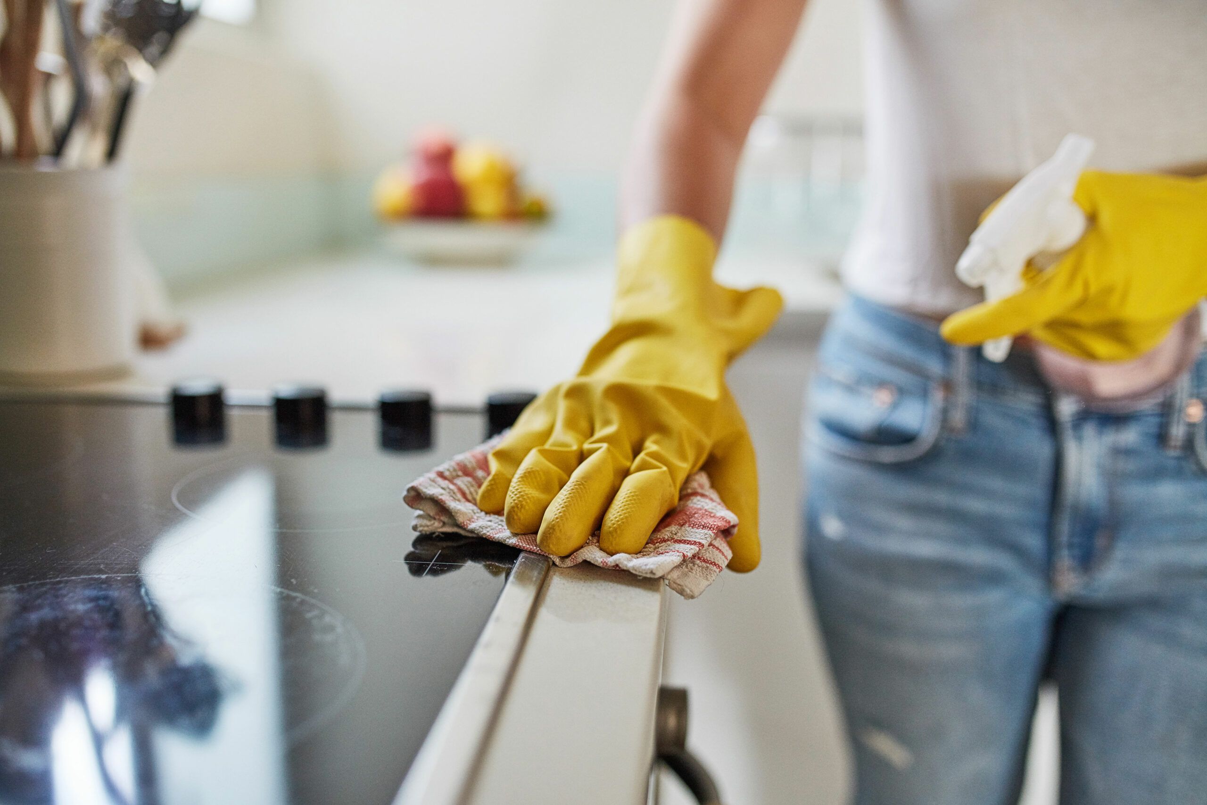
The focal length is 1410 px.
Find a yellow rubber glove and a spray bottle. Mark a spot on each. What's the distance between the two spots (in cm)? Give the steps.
Yellow rubber glove: pixel (640, 408), depth: about 83.9 cm
Spray bottle: pixel (1026, 228), depth: about 86.6 cm
Offset across the image: about 26.2 cm
Depth offset = 86.6 - 83.9 = 2.7 cm
Total distance = sqrt(offset across the image^2 + depth offset^2) = sqrt(26.2^2 + 2.7^2) = 26.3 cm
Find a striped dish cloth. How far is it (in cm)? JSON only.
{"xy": [660, 558], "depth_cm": 71.2}
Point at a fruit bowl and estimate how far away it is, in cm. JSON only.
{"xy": [461, 240], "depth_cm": 204.0}
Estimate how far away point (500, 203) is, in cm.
206.3
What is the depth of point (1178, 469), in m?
1.033
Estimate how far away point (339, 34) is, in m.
2.274
